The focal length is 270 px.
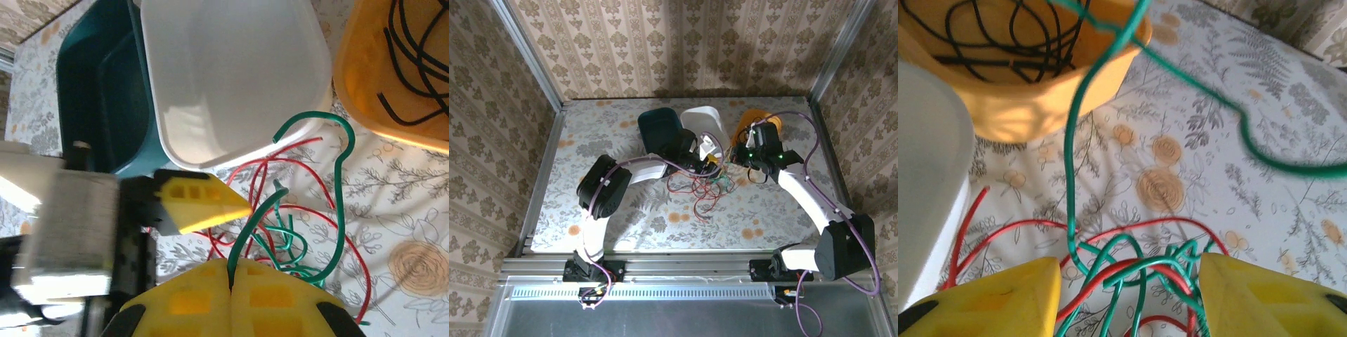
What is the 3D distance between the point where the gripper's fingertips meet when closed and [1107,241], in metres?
0.09

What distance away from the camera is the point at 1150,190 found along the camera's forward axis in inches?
8.20

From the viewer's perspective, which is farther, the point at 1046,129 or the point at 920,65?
the point at 1046,129

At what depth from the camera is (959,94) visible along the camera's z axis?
13.5cm

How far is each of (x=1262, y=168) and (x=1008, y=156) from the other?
0.22m

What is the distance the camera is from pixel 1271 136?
0.29 m

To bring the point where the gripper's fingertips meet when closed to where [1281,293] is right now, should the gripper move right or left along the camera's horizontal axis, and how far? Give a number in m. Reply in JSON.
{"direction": "right", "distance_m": 0.038}

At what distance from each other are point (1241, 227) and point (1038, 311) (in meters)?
0.18

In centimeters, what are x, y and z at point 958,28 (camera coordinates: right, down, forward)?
(-14.4, -12.1, 23.4)

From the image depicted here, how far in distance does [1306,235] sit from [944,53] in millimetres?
331

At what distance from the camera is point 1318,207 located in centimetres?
25.0

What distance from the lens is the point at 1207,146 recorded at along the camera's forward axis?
25.1 centimetres

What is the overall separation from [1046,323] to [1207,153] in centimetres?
20.2

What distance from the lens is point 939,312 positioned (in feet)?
0.20

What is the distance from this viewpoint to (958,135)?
117mm

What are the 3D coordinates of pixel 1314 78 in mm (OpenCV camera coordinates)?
(269, -129, 384)

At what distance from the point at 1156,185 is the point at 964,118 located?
137 millimetres

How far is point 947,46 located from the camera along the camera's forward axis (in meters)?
0.22

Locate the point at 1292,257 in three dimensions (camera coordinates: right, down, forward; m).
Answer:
(0.132, 0.070, 0.213)

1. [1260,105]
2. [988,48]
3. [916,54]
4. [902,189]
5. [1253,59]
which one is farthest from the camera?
[1253,59]

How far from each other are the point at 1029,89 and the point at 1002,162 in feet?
0.22

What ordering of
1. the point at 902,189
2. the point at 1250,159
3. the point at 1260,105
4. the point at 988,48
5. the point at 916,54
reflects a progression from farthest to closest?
the point at 1260,105 > the point at 1250,159 > the point at 988,48 > the point at 902,189 > the point at 916,54

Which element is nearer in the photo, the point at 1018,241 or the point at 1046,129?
the point at 1018,241

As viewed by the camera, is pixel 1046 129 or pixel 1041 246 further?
pixel 1046 129

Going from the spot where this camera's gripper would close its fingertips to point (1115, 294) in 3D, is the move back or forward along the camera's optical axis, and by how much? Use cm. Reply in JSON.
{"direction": "forward", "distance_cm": 6.4}

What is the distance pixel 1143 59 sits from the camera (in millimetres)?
294

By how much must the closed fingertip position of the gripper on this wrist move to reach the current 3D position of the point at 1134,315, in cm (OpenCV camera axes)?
(0.4, 5.0, 6.3)
